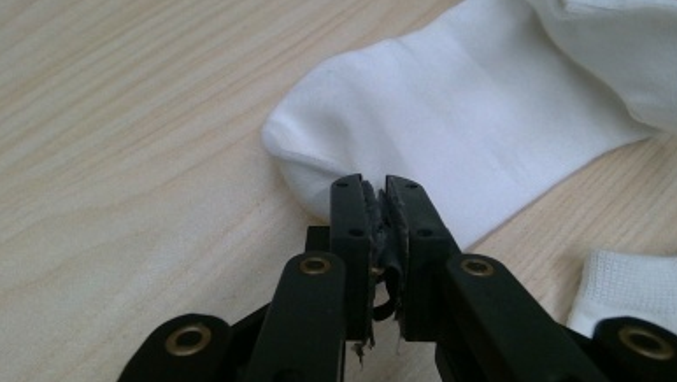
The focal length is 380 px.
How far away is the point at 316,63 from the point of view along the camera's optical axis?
0.153 m

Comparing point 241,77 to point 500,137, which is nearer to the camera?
point 500,137

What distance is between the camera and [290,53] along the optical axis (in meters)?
0.155

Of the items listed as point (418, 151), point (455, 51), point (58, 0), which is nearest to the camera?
point (418, 151)

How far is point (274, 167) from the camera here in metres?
0.134

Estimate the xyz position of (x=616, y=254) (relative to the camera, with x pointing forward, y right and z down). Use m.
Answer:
(0.114, 0.085, 0.020)

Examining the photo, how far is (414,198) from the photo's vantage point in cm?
8.8

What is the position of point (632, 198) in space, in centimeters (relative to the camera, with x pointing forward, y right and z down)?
(13.2, 10.3, 0.3)

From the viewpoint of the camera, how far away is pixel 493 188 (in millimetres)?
111

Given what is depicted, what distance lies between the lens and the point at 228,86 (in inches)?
5.81

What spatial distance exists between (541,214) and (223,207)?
0.108 meters

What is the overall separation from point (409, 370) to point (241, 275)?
58 mm

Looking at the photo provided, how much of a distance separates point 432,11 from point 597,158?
90 millimetres

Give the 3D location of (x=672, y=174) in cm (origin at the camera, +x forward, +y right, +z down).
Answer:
(13.6, 12.1, -0.6)

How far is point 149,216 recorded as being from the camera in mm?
126

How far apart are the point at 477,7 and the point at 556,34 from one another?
0.037 metres

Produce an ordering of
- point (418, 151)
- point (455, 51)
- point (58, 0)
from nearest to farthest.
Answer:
point (418, 151), point (455, 51), point (58, 0)

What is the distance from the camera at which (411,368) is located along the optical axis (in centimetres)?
11.0

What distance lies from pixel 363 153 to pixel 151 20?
11.9 cm

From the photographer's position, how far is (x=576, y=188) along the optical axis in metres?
0.132

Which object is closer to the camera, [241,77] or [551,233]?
[551,233]

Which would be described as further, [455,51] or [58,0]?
[58,0]

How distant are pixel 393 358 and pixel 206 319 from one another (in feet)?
0.224
